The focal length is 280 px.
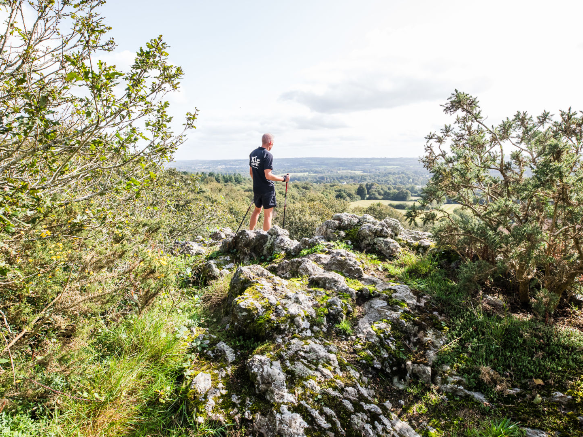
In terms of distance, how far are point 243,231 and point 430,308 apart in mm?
5140

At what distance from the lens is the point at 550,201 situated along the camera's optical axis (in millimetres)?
4563

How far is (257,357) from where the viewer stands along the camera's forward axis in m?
3.56

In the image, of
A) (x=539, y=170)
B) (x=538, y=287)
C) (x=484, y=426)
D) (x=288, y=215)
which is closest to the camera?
(x=484, y=426)

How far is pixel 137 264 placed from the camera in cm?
434

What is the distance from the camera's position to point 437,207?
5.08 meters

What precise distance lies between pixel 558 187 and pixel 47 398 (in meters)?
6.41

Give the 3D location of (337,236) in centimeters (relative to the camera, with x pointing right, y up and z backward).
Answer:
(137, -54, -814)

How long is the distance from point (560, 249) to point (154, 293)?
622cm

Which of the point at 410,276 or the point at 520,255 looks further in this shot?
the point at 410,276

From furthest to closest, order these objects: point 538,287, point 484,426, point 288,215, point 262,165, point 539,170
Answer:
point 288,215, point 262,165, point 538,287, point 539,170, point 484,426

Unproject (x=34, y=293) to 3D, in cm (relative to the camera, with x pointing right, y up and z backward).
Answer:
(-283, -83, -329)

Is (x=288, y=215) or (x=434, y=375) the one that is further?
(x=288, y=215)

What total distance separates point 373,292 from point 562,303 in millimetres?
3017

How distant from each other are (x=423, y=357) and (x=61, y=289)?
4.62 meters

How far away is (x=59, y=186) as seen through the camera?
3.82 metres

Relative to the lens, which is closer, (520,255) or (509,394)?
(509,394)

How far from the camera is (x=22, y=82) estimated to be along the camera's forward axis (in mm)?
3150

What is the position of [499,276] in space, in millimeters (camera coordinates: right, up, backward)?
(3934, -1100, -5099)

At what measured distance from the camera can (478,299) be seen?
4594 millimetres

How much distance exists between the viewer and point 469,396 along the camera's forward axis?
326 centimetres

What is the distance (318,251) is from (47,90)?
5.62 meters

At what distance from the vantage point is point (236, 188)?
77028 mm
